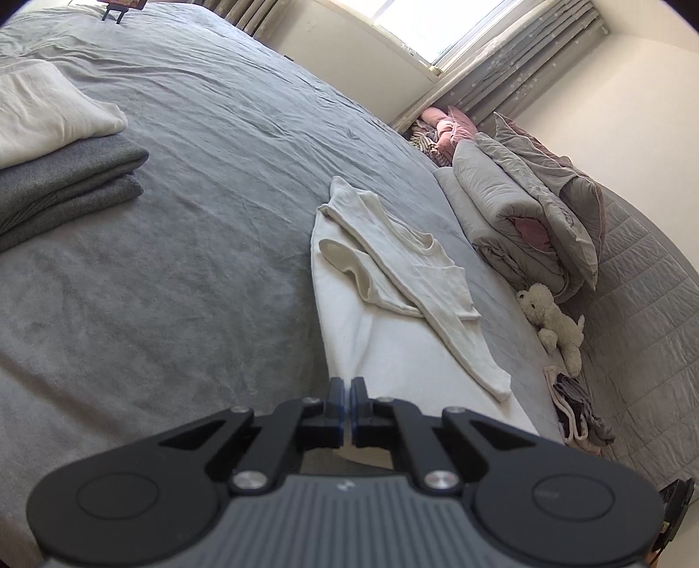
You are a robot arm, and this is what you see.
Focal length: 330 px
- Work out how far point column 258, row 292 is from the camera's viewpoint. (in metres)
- It's about 0.26 metres away.
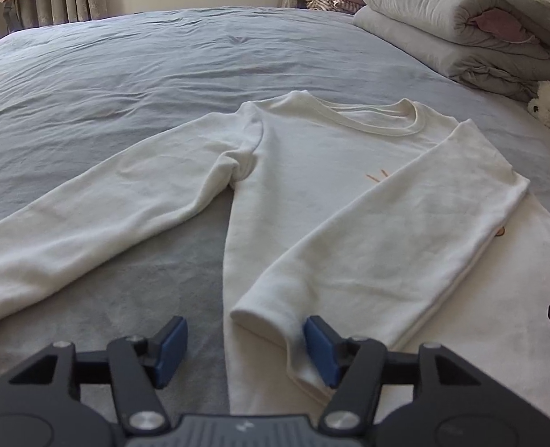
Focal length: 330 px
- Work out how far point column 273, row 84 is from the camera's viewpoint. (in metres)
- It's about 0.43 metres away.
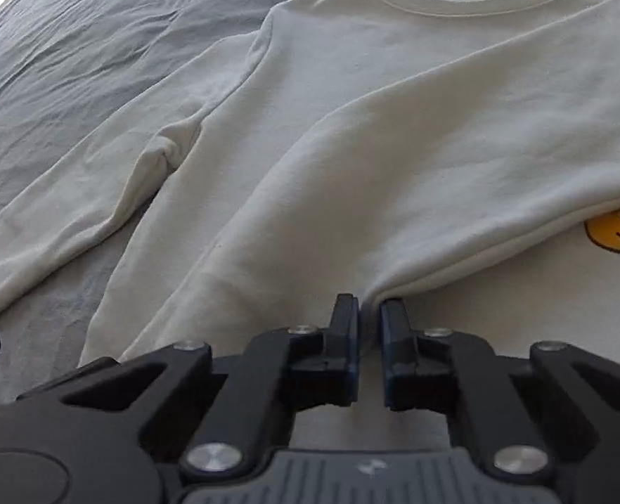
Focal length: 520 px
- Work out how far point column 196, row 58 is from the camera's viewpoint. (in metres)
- It's about 0.33 metres away.
